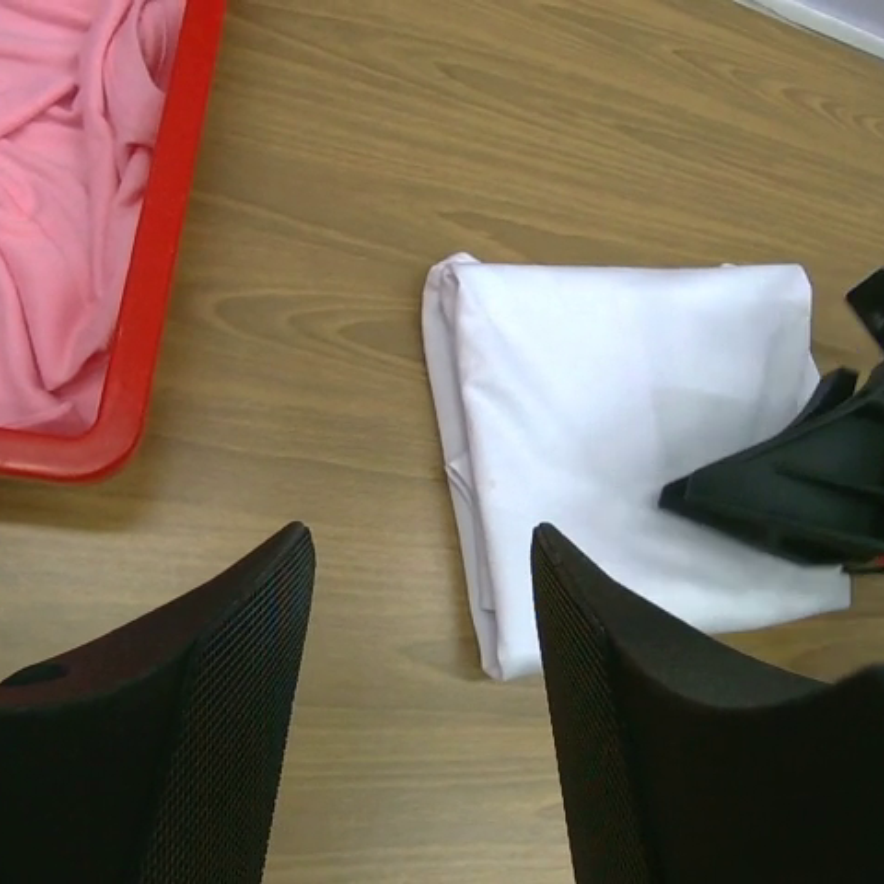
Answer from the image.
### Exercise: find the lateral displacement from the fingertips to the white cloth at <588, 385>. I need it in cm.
Right: 7.6 cm

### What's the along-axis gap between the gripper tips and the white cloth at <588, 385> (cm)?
17.4 cm

